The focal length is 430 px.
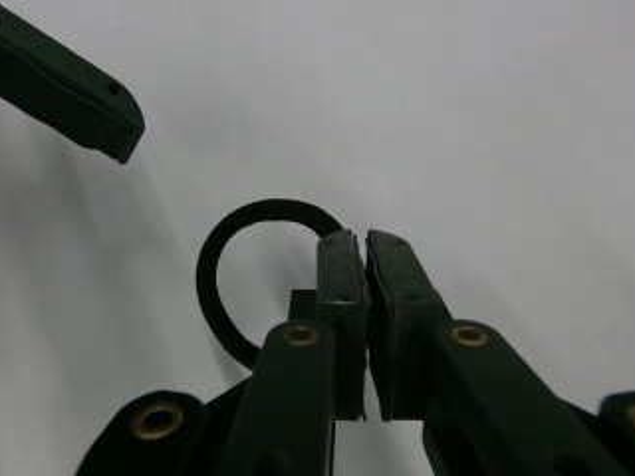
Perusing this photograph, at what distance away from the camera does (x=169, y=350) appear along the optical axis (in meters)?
0.13

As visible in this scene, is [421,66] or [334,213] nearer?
[334,213]

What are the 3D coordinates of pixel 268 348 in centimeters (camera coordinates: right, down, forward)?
(-0.7, 1.7, 6.6)

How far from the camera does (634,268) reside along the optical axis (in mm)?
137

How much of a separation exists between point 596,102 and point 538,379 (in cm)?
15.5

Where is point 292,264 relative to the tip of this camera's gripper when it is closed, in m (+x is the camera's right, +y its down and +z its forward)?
(-0.018, 0.002, 0.030)

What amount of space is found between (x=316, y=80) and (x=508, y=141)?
0.262 feet

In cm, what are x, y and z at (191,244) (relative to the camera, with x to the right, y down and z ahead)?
(-4.3, 0.2, 14.7)

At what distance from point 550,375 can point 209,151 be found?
13.7cm

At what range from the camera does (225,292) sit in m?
0.14

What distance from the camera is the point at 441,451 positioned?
0.222 feet

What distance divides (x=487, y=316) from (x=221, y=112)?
0.12 m

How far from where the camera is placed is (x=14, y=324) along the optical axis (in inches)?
5.37

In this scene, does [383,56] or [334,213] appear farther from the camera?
[383,56]

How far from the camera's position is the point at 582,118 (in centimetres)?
16.5

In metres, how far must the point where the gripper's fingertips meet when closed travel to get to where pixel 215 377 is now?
0.05

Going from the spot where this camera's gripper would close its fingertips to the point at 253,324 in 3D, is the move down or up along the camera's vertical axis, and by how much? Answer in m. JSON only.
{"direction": "down", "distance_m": 0.020}

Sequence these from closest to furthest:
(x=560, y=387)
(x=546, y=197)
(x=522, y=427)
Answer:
(x=522, y=427) → (x=560, y=387) → (x=546, y=197)

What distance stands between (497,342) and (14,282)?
14.9 cm

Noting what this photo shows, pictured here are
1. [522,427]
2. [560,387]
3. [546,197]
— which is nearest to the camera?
[522,427]

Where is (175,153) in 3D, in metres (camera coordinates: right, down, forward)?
(-0.054, -0.032, 0.164)

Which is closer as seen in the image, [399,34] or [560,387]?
[560,387]

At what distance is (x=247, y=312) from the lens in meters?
0.14

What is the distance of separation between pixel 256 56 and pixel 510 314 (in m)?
0.14

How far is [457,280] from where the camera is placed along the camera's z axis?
13.8 cm

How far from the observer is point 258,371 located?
0.06 metres

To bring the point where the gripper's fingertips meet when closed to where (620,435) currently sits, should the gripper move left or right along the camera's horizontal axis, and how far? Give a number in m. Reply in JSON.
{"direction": "right", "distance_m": 0.026}
